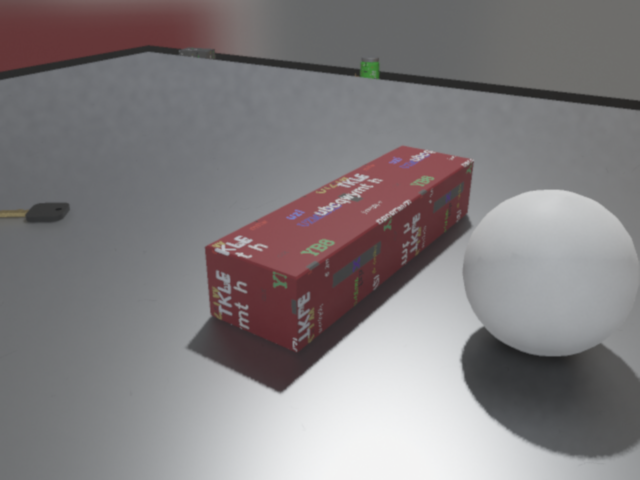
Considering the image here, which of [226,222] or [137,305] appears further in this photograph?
[226,222]

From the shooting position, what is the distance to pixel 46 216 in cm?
37.2

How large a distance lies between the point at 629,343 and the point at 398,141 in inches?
11.78

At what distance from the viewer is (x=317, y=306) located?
0.850 feet

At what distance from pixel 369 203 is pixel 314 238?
0.049 m

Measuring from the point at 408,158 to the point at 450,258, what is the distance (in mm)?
73

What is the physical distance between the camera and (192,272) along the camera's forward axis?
1.041ft

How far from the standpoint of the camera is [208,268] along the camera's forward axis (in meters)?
0.269

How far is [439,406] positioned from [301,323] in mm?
63

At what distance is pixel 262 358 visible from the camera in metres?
0.253

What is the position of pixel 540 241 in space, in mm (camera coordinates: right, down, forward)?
(79, 1, 222)

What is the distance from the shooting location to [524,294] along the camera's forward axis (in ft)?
0.732

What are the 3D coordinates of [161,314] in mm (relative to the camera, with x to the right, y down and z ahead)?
(-72, 34, 282)

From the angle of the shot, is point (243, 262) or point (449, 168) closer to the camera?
point (243, 262)

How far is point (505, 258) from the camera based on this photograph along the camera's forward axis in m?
0.228

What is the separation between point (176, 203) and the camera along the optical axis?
0.400m

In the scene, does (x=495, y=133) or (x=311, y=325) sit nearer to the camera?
(x=311, y=325)

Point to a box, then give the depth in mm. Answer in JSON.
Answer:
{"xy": [334, 244], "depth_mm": 266}
